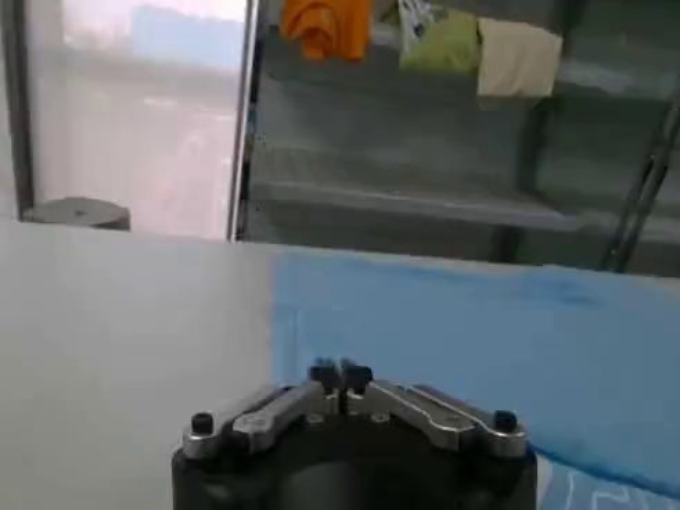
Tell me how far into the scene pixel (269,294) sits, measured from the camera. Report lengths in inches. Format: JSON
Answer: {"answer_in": 16.3}
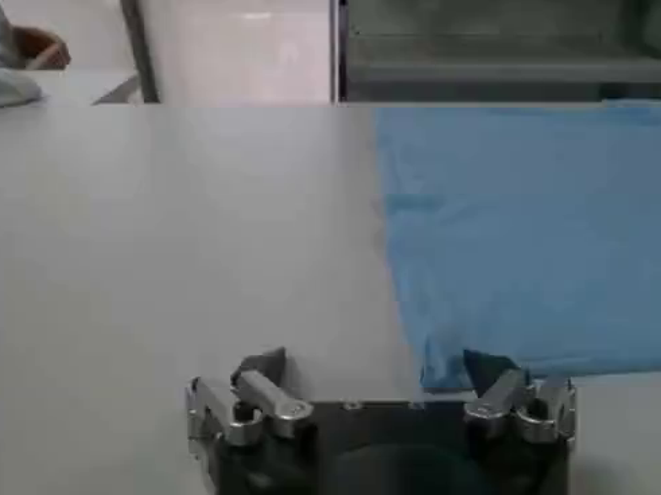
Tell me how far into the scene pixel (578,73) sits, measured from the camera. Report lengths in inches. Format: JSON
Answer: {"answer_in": 43.0}
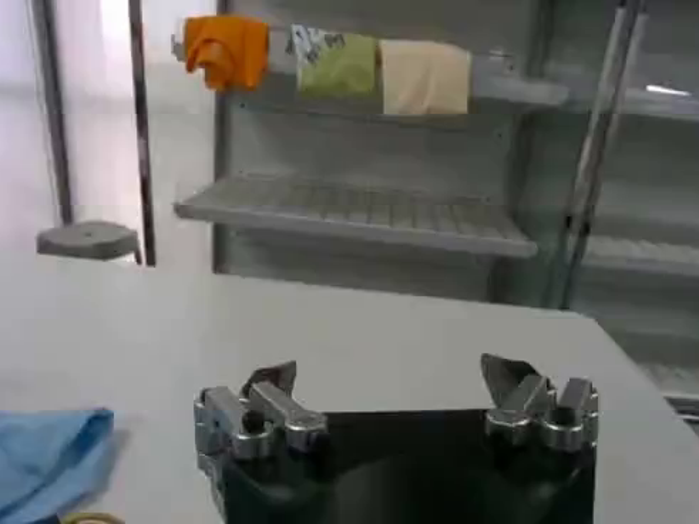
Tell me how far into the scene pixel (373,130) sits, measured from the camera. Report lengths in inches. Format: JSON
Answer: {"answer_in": 56.5}
